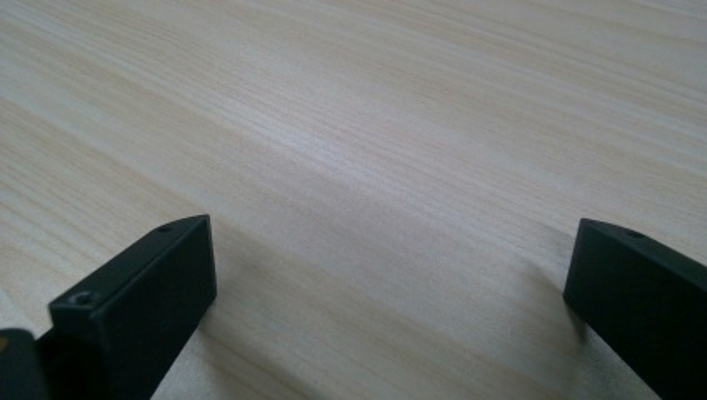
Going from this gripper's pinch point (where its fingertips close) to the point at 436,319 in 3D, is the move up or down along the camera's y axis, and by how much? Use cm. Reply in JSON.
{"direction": "down", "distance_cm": 2.4}

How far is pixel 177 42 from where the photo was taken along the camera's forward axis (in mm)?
141

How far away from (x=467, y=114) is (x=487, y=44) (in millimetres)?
37

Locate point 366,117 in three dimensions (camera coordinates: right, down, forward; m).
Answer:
(0.004, -0.028, 0.123)

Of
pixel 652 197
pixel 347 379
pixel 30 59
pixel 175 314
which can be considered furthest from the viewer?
pixel 30 59

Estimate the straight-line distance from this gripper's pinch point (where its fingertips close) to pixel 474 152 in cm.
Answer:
3.8

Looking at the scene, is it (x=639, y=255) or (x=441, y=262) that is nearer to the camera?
(x=639, y=255)

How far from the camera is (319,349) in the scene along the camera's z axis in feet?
0.297

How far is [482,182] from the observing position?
0.366ft

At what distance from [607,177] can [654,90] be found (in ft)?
0.149

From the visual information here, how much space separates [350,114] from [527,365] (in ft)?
0.295

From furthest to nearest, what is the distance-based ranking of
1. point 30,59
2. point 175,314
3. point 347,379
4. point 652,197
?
point 30,59 → point 652,197 → point 347,379 → point 175,314

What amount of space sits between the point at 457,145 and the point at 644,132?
6.3cm

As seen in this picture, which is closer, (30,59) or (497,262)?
(497,262)

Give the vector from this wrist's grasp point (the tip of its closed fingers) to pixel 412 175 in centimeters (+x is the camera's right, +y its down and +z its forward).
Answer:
(1.0, -1.4, 0.0)

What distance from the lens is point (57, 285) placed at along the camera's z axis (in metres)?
0.098

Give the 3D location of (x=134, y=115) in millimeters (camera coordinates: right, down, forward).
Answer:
(-75, -29, 124)

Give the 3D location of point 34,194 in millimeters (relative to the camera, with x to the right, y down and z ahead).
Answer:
(-98, -2, 110)

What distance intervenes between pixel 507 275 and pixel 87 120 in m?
0.143

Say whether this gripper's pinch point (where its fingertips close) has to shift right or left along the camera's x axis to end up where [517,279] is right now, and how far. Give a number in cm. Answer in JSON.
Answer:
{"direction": "right", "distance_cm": 3.6}

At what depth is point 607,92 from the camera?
128 mm

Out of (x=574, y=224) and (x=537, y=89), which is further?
(x=537, y=89)

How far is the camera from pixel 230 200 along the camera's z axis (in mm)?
109

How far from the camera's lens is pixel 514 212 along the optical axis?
0.107 m

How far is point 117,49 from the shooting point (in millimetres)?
139

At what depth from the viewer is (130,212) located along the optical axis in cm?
10.7
